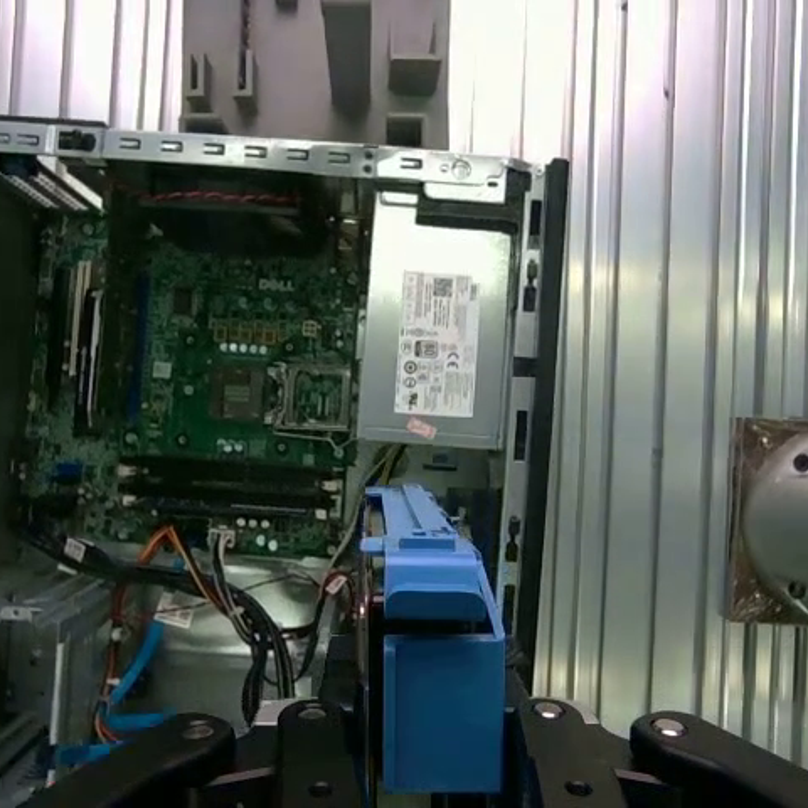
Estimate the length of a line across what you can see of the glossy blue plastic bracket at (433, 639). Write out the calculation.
Real size ≈ 2.1 cm
Opposite edges: (384, 644), (501, 634)
Apparent size = √((501 − 384)² + (644 − 634)²) = 117 px
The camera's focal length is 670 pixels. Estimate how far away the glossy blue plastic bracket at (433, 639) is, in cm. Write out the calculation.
Distance = focal length × real size ÷ apparent size = 670 × 2.1 ÷ 117 = 12.0 cm
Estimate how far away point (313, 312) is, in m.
0.501
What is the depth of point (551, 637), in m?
0.522
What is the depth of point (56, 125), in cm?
34.8
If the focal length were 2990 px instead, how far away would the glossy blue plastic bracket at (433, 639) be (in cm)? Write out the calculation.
Distance = focal length × real size ÷ apparent size = 2990 × 2.1 ÷ 117 = 53.7 cm
